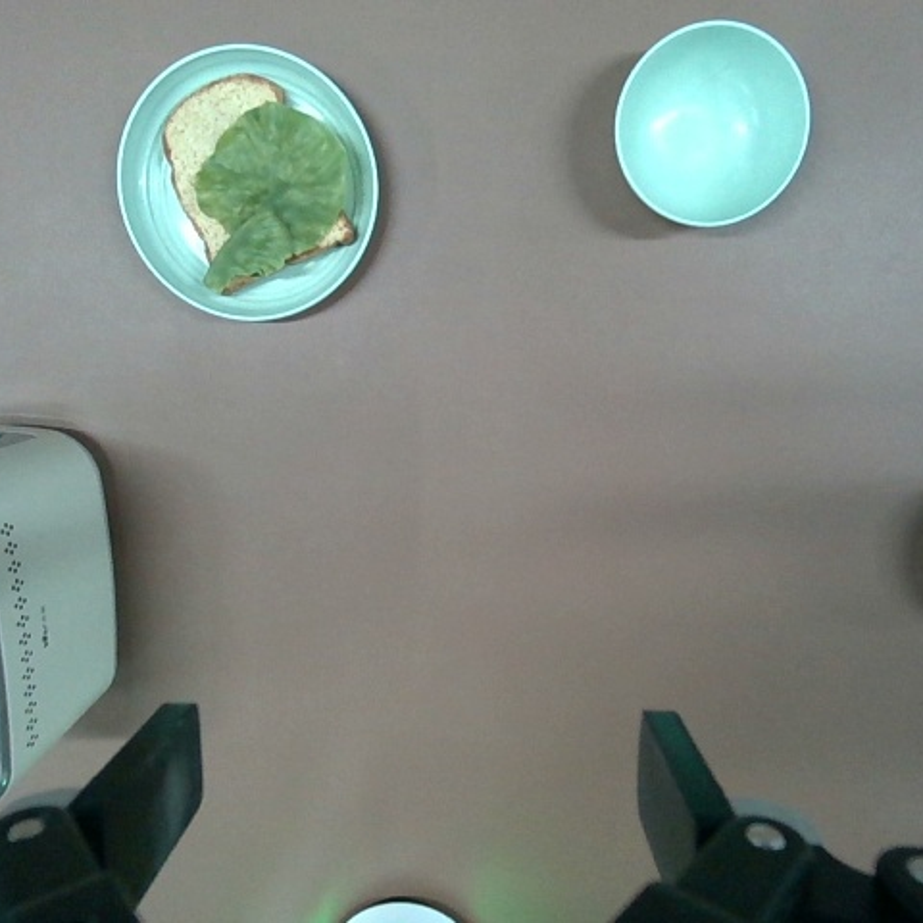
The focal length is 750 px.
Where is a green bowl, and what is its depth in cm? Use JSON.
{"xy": [712, 114], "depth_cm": 55.3}
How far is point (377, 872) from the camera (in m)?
0.716
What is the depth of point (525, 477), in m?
0.626
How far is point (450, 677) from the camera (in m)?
0.669
